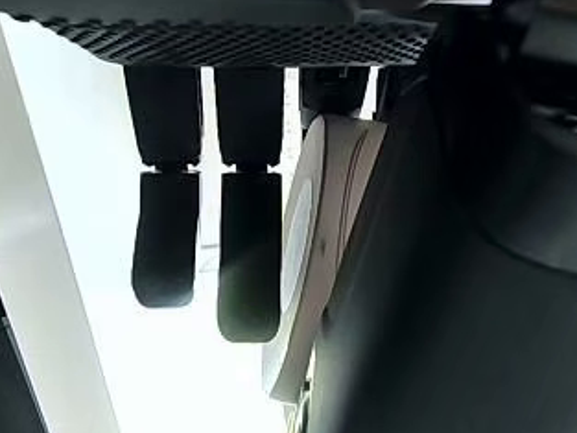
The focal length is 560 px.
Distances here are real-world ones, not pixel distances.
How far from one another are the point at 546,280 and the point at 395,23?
0.126 feet

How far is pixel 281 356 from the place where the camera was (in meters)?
0.131

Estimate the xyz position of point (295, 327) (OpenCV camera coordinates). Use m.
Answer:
(0.002, 0.025, 0.127)

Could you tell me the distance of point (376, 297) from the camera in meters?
0.070

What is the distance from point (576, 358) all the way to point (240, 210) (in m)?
0.092

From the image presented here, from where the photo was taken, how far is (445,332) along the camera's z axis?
6.5 centimetres

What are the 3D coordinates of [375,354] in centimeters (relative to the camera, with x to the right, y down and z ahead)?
(1.1, 1.7, 7.2)

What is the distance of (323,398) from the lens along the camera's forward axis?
0.276ft

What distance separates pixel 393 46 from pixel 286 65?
2.3 cm

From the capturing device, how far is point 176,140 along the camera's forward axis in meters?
0.144

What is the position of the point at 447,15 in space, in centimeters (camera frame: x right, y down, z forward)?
(1.8, -2.2, 6.0)

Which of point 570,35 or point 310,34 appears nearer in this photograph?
point 570,35

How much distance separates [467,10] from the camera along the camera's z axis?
5.9 cm

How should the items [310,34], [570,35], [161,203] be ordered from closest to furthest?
1. [570,35]
2. [310,34]
3. [161,203]

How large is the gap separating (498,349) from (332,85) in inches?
3.51

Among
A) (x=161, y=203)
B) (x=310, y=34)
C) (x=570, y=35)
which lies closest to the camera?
(x=570, y=35)

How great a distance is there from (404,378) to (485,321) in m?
0.014

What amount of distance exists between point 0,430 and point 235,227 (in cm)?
31.7

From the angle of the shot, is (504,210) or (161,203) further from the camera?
(161,203)

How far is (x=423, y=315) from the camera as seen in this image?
0.065m

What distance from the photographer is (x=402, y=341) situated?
0.224 feet

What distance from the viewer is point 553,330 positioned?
0.202 ft
